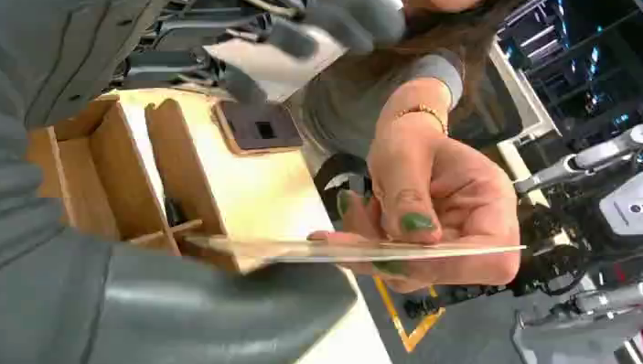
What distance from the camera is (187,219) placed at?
0.274 metres

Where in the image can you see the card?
(359,249)

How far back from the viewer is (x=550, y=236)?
1493mm

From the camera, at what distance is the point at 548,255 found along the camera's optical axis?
1478 millimetres

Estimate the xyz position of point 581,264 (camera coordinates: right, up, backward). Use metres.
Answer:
(0.925, -0.294, -1.410)

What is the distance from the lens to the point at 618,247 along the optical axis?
1.345 metres

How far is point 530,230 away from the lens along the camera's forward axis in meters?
1.545

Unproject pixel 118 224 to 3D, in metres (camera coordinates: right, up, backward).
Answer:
(-0.150, -0.031, -0.287)

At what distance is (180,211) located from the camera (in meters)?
0.278

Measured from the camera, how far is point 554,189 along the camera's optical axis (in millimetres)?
1549

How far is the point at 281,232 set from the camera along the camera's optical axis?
485mm
